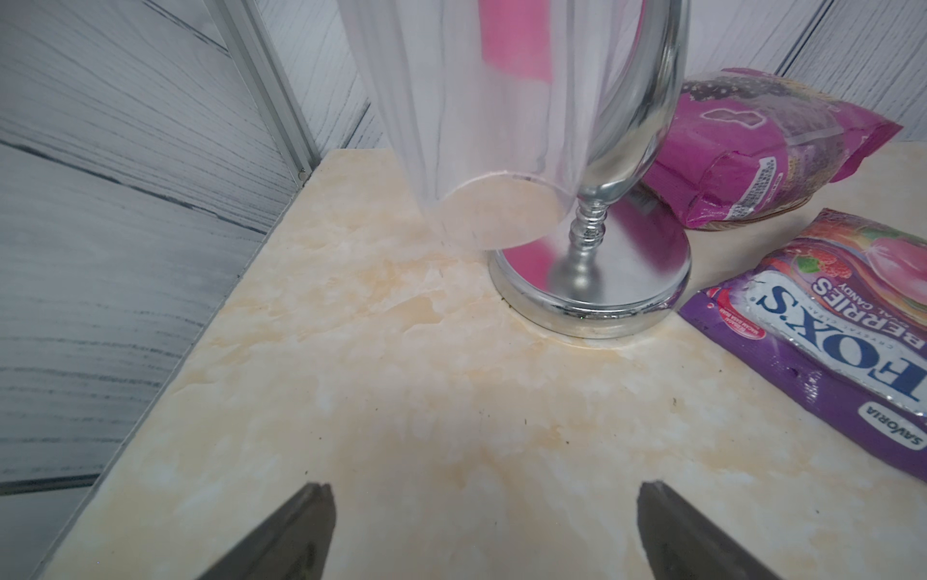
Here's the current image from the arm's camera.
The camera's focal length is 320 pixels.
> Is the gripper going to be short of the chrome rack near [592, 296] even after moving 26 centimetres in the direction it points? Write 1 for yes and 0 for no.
0
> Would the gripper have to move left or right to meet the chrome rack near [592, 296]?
right
